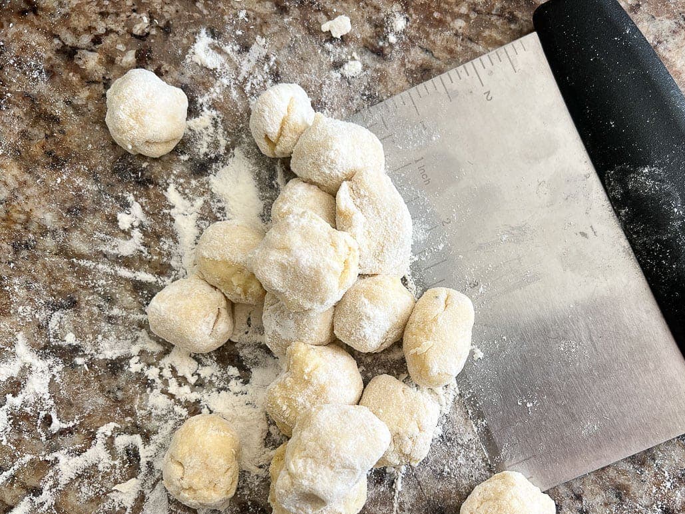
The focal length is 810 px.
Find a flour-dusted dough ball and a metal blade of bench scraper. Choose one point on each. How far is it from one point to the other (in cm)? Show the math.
Flour-dusted dough ball: at (329, 456), depth ≈ 25.2 cm
Metal blade of bench scraper: at (534, 271), depth ≈ 29.7 cm
Difference across the image ≈ 9.3 cm
Depth difference = 29.7 - 25.2 = 4.5 cm
Total distance = √(difference across the image² + depth difference²) = √(9.3² + 4.5²) = 10.3 cm
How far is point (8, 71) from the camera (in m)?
0.290
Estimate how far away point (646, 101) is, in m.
0.292
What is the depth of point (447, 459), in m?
0.296
